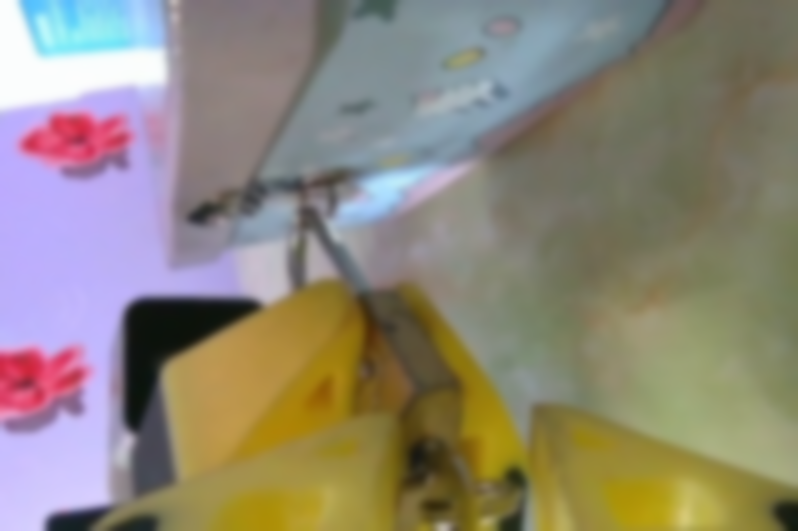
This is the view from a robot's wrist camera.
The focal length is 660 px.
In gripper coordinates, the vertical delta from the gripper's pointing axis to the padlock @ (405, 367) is 7 mm up.
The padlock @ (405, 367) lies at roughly 97 mm from the camera.
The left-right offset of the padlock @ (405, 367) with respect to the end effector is 9 mm to the left.
